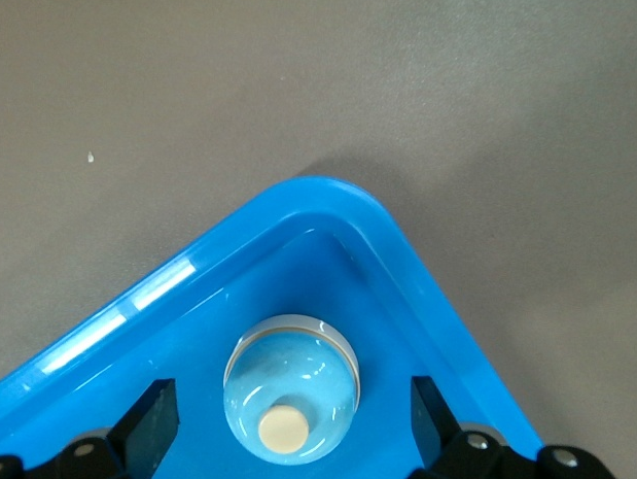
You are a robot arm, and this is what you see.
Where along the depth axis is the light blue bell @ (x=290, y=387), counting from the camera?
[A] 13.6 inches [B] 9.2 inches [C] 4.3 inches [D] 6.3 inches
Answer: D
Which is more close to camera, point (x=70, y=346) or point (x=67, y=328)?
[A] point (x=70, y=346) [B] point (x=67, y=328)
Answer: A
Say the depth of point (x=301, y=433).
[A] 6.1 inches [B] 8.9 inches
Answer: A
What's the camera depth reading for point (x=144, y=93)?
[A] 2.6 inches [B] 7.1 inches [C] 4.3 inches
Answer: B
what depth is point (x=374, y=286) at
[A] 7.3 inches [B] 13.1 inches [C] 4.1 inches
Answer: A
